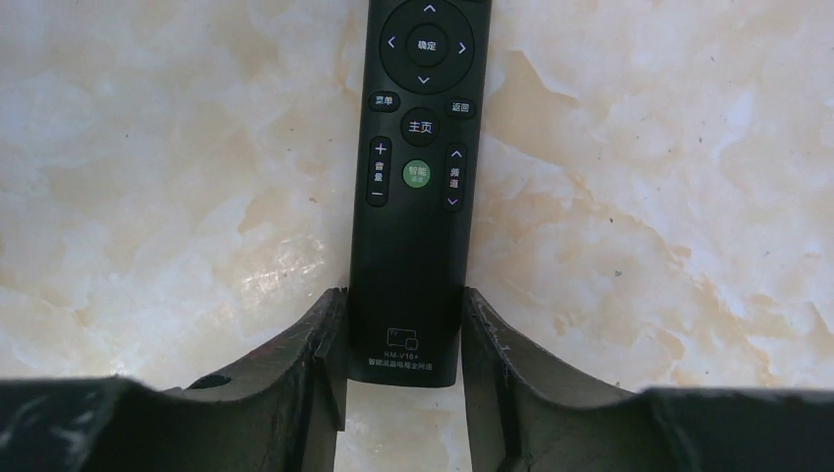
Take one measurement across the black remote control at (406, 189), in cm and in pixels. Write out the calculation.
Real span: about 3.8 cm
Endpoints: (356, 185), (472, 195)
Span in pixels = sqrt((472 - 356)^2 + (195 - 185)^2) = 116 px
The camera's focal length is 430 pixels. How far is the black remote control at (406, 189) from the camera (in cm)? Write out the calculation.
Distance from the camera = focal length * real span / span in pixels = 430 * 3.8 / 116 = 14.1 cm
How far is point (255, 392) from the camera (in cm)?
6.3
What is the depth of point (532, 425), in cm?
5.4
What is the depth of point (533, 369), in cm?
8.0
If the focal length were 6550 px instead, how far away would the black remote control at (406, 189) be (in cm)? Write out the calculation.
Distance from the camera = focal length * real span / span in pixels = 6550 * 3.8 / 116 = 214.6 cm
